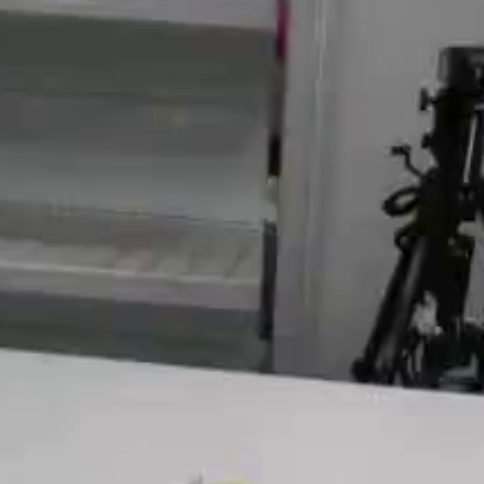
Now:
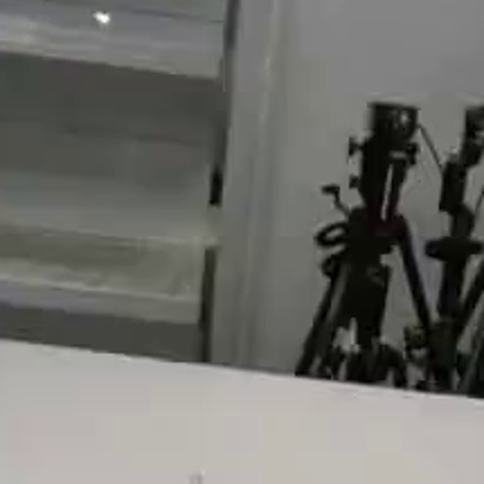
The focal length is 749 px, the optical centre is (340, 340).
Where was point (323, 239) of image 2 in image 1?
[390, 208]
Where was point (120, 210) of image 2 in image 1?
[171, 185]
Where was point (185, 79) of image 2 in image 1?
[238, 32]
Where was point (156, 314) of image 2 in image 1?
[214, 300]
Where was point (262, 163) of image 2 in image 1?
[321, 125]
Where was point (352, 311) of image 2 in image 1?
[429, 287]
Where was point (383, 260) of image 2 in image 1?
[463, 228]
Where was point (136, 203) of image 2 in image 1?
[187, 176]
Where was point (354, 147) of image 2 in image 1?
[427, 100]
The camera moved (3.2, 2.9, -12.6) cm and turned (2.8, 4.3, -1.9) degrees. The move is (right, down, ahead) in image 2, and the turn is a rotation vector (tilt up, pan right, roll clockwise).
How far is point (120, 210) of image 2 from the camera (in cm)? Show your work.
Same point in image 1: (171, 185)
Lens distortion: small
Corrected for the turn = (171, 185) rotated by (-2.8, -4.3, 1.9) degrees = (117, 214)
Shift in y = 214 - 210 = 4 px, too small to triangulate
Depth: about 145.9 cm
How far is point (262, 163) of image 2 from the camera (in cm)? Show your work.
Same point in image 1: (321, 125)
Lens distortion: small
Corrected for the turn = (321, 125) rotated by (-2.8, -4.3, 1.9) degrees = (272, 162)
Shift in x = 272 - 262 = 10 px
Pixels from centre = 272 - 340 = -68 px
Depth = (focal length * move right - pixels from centre * move ahead) / shift = (749 * 3.2 - (-68) * (-12.6)) / 10 = (2396.8 - 856.8) / 10 = 1540 / 10 = 154.0 cm
